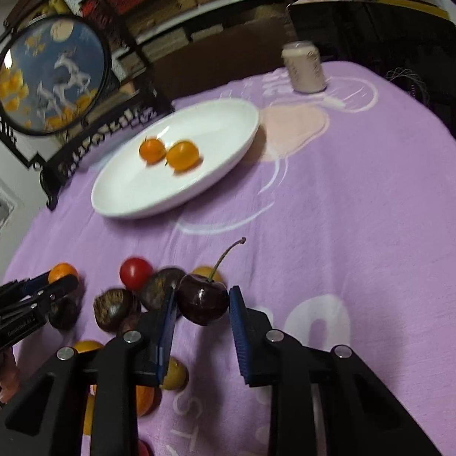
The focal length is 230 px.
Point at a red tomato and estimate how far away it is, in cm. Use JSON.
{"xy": [136, 270], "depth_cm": 18.0}
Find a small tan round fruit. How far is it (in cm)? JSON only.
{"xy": [175, 377], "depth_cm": 12.1}
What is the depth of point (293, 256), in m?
0.153
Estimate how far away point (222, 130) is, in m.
0.304
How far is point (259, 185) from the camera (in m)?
0.214
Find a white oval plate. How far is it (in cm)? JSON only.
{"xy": [130, 188], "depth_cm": 31.9}
